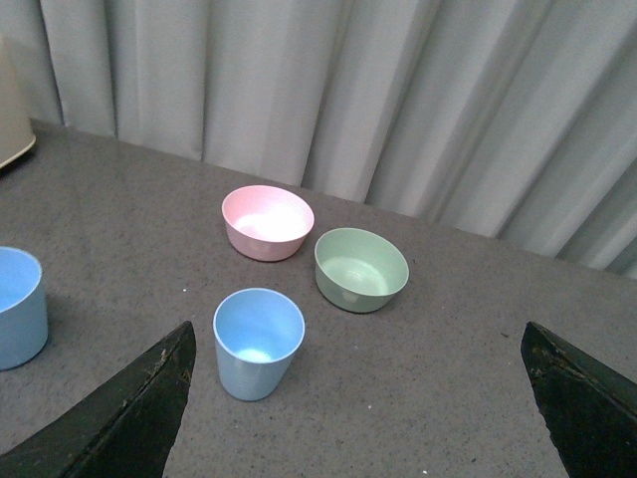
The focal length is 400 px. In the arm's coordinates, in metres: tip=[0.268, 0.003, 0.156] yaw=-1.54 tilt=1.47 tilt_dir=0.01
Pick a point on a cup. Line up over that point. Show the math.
Cup: pixel (257, 323)
Where the gripper would land: below the image
Offset right in the image ≈ -0.024 m
Offset up in the image ≈ 0.197 m
Image right, in the arm's axes = (cos(yaw), sin(yaw)) = (cos(-1.54), sin(-1.54)) = (0.031, -1.000)
Image up, in the arm's axes = (-sin(yaw), cos(yaw)) = (1.000, 0.031)
Move = offset right × image right + offset up × image up = -0.024 × (0.031, -1.000) + 0.197 × (1.000, 0.031) = (0.196, 0.030) m
New position = tip + move = (0.268, 0.003) + (0.196, 0.030) = (0.464, 0.033) m
Length of the move = √(0.196² + 0.030²) = 0.198 m
Lined up before moving (within 0.02 m)? 0.198 ≥ 0.02, so no
